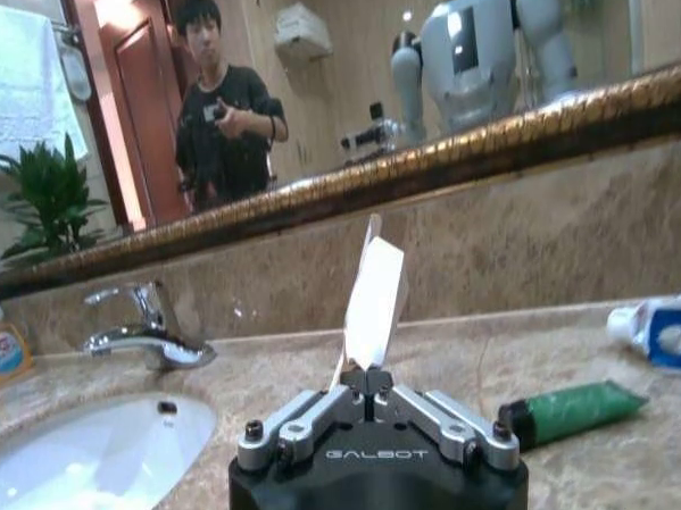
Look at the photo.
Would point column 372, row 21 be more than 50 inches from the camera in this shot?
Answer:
Yes.
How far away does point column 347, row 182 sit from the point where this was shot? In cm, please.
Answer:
About 51.1 centimetres.
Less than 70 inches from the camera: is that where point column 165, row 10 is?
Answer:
No.
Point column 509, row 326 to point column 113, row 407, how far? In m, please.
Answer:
About 0.592 metres.
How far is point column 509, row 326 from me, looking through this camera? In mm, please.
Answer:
About 431 millimetres.
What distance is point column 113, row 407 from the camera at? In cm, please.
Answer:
About 58.5 centimetres.
